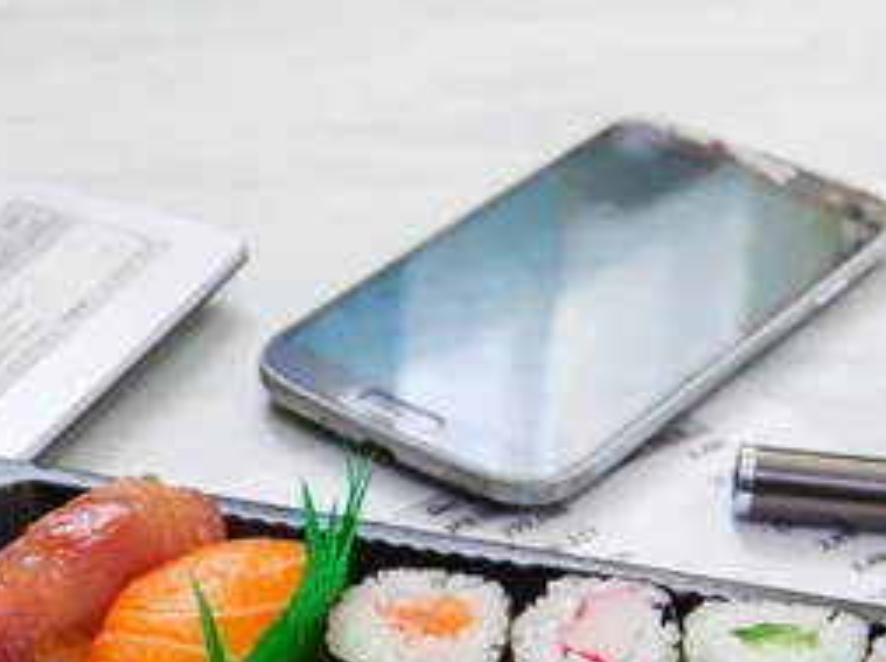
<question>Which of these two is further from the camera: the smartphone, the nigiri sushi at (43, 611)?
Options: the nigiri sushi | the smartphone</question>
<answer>the smartphone</answer>
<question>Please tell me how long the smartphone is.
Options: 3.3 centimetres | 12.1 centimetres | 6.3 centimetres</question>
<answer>12.1 centimetres</answer>
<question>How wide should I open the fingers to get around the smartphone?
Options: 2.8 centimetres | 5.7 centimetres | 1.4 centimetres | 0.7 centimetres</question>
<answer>5.7 centimetres</answer>
